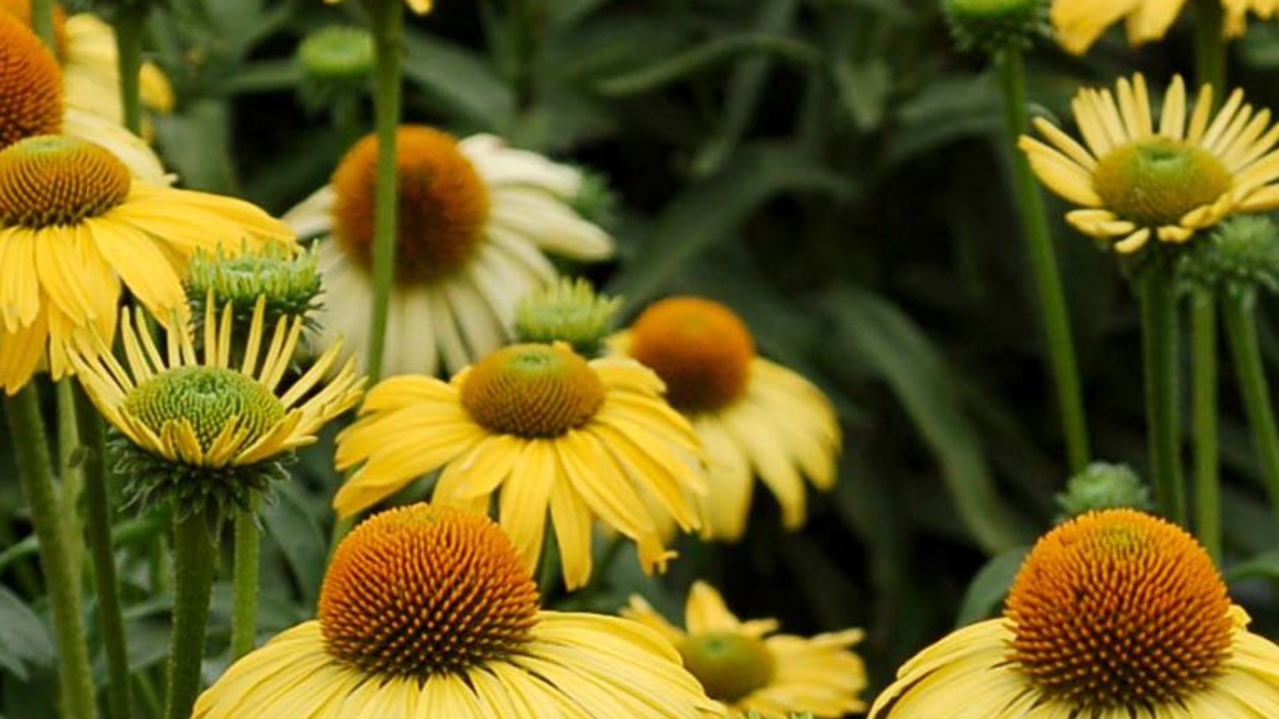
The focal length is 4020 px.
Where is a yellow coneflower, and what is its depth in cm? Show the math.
Pixel: (448, 683)
Edges: (217, 683), (702, 692)
Apparent span = √((702 - 217)² + (692 - 683)²) = 485 px
Actual span ≈ 7.9 cm
Distance = focal length × actual span / apparent span = 4020 × 7.9 / 485 = 65.5 cm
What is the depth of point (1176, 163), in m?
0.803
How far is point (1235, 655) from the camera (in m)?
0.641
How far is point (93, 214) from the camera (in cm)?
74.7
